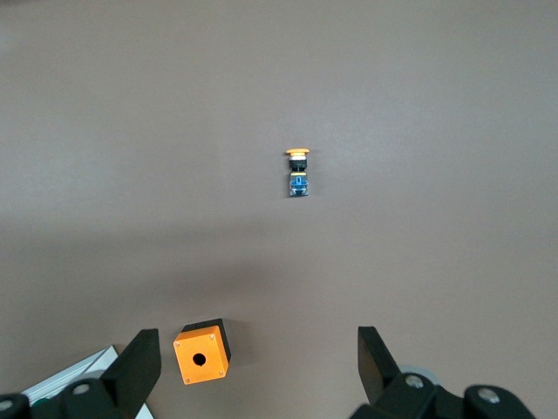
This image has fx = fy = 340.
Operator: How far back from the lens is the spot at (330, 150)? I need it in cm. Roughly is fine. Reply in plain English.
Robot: Measured from the camera, the spot at (330, 150) is 58cm away.
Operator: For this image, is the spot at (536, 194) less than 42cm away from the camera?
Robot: no
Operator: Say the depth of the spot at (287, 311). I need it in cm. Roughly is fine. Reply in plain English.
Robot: From where the picture was taken, the spot at (287, 311) is about 61cm away.
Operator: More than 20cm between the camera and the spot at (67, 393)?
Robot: no
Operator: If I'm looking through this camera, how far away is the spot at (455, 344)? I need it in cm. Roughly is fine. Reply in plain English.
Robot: The camera is separated from the spot at (455, 344) by 61cm.
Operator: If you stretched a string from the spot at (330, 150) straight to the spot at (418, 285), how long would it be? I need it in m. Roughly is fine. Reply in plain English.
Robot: The direct distance between the spot at (330, 150) and the spot at (418, 285) works out to 0.29m.
